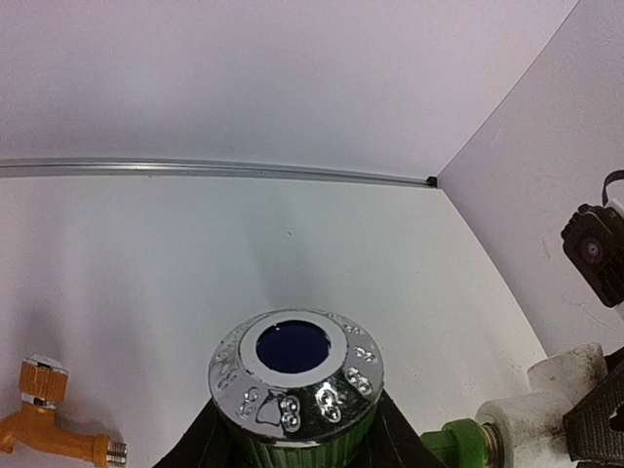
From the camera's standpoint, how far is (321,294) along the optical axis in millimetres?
379

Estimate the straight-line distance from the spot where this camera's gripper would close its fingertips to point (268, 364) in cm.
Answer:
4.0

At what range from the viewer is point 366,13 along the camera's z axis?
36.1 centimetres

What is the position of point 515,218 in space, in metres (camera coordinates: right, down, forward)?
(0.457, -0.020, 0.618)

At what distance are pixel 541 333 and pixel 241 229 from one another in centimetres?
63.7

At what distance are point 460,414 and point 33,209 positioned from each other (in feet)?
1.825

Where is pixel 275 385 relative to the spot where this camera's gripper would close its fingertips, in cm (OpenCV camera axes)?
(-0.6, -2.3, -3.7)

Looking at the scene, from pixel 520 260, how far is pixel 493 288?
10.8 centimetres

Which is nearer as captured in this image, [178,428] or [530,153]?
[178,428]

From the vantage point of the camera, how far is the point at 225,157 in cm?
47.7

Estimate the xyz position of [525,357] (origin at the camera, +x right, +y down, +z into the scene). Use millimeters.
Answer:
(405, 237, 483)

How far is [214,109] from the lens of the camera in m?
0.402

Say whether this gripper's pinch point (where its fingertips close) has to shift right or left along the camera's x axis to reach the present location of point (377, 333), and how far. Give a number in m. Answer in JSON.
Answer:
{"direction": "right", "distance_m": 0.089}

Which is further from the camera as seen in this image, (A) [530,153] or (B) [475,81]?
(A) [530,153]

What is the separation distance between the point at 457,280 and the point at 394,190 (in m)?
0.210

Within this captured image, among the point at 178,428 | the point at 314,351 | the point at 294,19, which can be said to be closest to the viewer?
the point at 314,351

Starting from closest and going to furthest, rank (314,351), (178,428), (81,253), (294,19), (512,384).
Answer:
(314,351)
(178,428)
(81,253)
(294,19)
(512,384)

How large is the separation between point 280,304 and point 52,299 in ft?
0.754

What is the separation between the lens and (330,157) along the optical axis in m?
0.571

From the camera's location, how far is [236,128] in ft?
1.453

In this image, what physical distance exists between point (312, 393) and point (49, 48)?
39.0 cm

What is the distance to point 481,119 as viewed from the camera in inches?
25.61

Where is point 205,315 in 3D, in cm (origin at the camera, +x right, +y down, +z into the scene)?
(-9.4, 8.3, 29.9)

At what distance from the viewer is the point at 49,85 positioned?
270 millimetres

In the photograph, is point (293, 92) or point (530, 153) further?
point (530, 153)

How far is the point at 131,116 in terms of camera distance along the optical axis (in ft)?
1.165

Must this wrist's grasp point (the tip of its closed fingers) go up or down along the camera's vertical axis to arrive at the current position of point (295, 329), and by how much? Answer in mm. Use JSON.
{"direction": "up", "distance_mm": 30}
